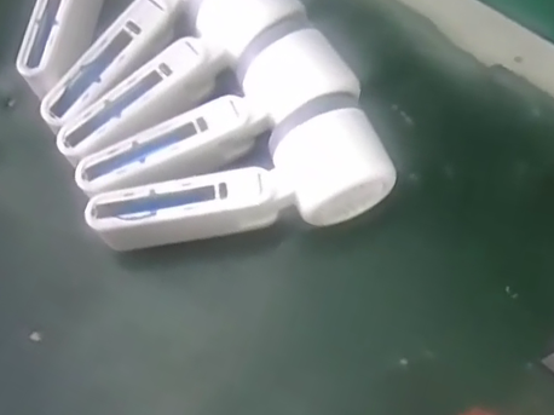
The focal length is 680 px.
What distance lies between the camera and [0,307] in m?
0.377

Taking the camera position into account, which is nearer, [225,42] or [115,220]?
[115,220]

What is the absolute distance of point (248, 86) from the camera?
0.396 metres

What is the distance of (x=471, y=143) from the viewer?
1.363 ft

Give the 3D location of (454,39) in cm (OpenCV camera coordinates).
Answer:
(11.4, -10.9, 44.4)

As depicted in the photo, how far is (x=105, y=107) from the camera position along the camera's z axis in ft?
1.275

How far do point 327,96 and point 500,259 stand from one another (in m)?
0.135

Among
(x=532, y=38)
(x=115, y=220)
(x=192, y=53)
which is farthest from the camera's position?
(x=532, y=38)

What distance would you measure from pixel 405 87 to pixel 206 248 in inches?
6.32

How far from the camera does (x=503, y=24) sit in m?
0.452

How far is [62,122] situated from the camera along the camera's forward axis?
0.388m

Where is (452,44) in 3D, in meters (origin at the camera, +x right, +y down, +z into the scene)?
(0.113, -0.104, 0.440)

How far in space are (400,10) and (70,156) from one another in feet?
0.757

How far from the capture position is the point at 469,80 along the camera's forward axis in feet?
1.412

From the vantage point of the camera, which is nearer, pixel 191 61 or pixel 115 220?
pixel 115 220

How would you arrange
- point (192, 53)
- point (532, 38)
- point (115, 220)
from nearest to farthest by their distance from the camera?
point (115, 220), point (192, 53), point (532, 38)

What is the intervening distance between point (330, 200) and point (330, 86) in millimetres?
64

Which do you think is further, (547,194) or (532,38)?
(532,38)

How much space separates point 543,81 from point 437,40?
7.4 cm

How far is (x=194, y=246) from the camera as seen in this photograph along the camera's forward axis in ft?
1.338

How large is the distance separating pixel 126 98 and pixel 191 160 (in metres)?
0.055

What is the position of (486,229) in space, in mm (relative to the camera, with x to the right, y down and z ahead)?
(121, 13, 397)

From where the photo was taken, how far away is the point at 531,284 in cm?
38.3
